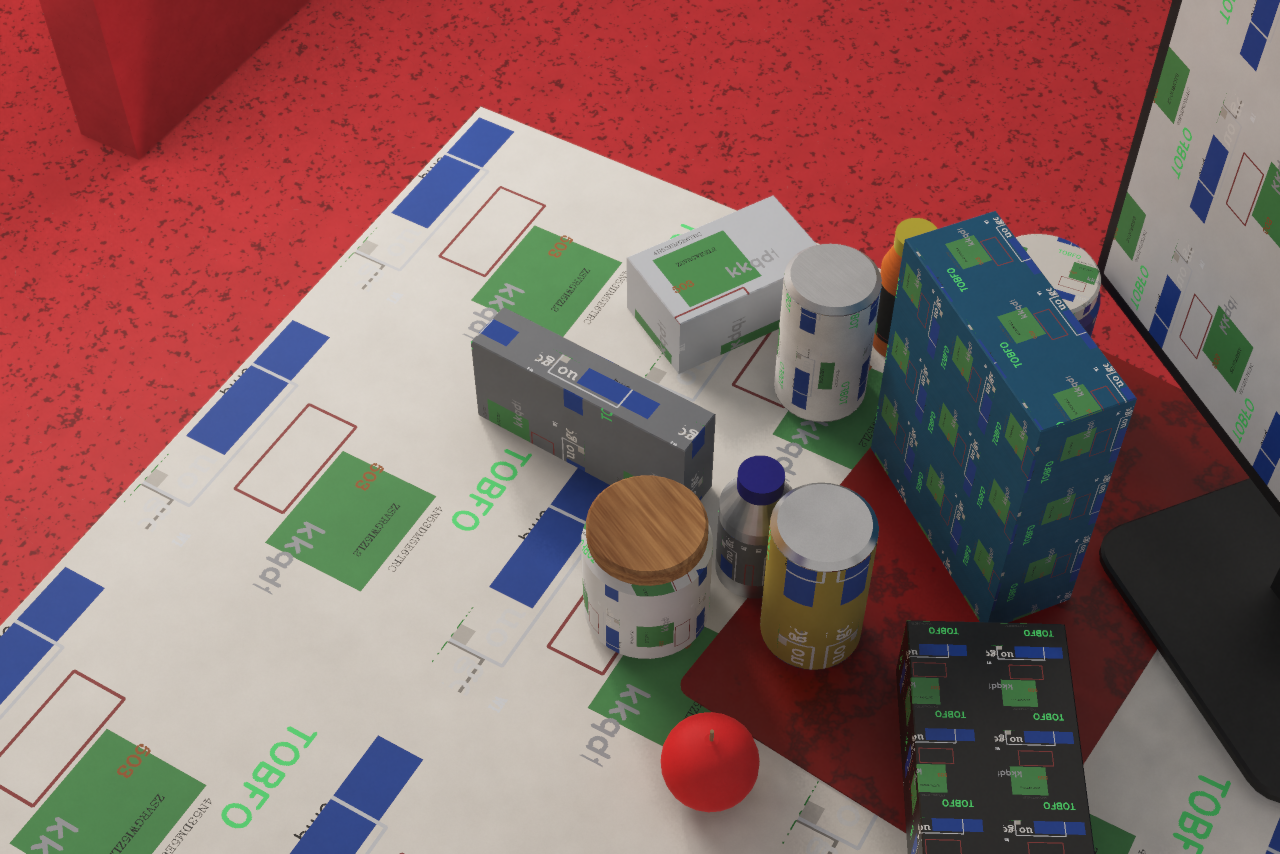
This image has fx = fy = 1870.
Q1. What depth does the camera see the can at pixel [826, 331] at? (in metres) Tell me briefly.
A1. The can at pixel [826, 331] sits 1.26m from the camera.

Q2. Straight-line distance, the spot at [1010, 513] to the can at pixel [826, 331]? (in metres) Tell me briefly.
A2. The distance of the spot at [1010, 513] from the can at pixel [826, 331] is about 0.20m.

Q3. camera to the box at pixel [715, 283] distance pls
(in metres) Tell me briefly.
A3. The box at pixel [715, 283] is at a depth of 1.35m.

Q4. Estimate the true distance between the spot at [804, 310] and the box at pixel [715, 283]. (in metres) Tell me briefly.
A4. The distance separating the spot at [804, 310] and the box at pixel [715, 283] is roughly 0.11m.

Q5. Give an estimate of the distance between the spot at [909, 629] and the spot at [866, 498]. (in metres) Tell me briefly.
A5. The distance separating the spot at [909, 629] and the spot at [866, 498] is roughly 0.16m.

Q6. What is the distance between the camera and the spot at [757, 245]? (in metres) Tell me briefly.
A6. The distance between the lens and the spot at [757, 245] is 1.37m.

